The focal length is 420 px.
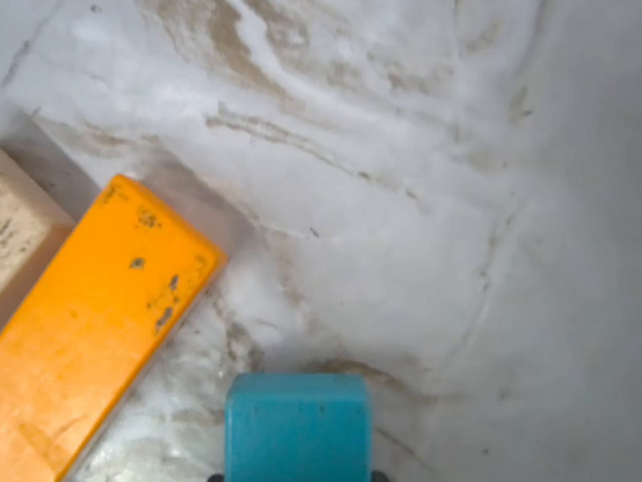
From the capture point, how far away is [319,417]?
81 millimetres

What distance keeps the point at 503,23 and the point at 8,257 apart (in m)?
0.123

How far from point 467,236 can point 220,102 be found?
67mm

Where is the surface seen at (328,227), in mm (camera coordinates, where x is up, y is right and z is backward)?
(3, 2, -101)

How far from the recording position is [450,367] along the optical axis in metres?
0.102

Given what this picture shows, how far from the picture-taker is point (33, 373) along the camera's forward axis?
0.272 feet

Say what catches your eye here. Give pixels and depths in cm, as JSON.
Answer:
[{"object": "teal block", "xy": [298, 431], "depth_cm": 8.0}]

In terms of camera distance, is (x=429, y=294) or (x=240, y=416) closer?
(x=240, y=416)

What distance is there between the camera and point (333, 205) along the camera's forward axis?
0.334 feet

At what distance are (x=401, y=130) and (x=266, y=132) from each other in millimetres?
33

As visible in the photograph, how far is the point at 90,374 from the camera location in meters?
0.084

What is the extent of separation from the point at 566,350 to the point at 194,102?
0.348 ft

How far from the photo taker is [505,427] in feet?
0.333

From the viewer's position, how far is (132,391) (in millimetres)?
97

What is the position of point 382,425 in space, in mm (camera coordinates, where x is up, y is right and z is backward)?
(-42, 14, -100)

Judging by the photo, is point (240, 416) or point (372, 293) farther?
point (372, 293)

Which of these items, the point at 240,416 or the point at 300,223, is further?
the point at 300,223

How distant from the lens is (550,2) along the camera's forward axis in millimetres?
107
